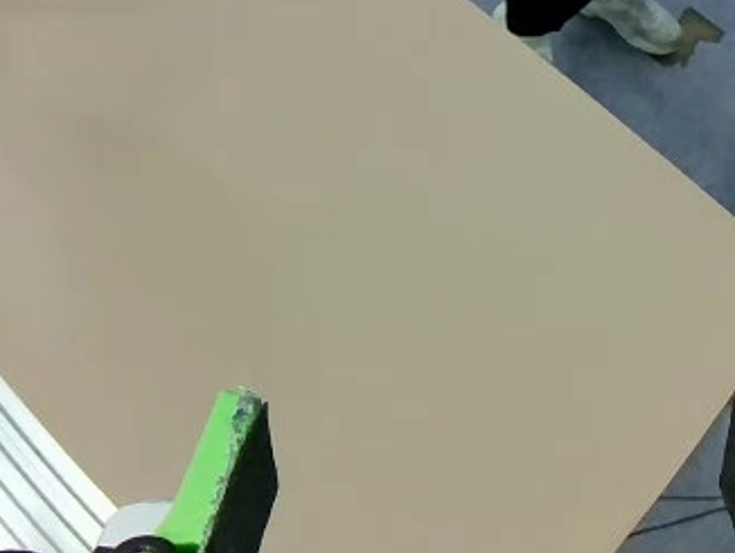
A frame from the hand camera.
I'd like the distance from the camera to pixel column 585, row 136. A rough figure will do.
=> 78 centimetres.
How far off is pixel column 161, row 107 from pixel column 585, row 136? A rough figure will do.
=> 42 centimetres.
What is the distance between the camera and pixel column 648, row 479? A rough figure will do.
=> 70 centimetres.
Find the distance between pixel column 598, row 188 and the camera. A rough figure will do.
=> 77 centimetres.
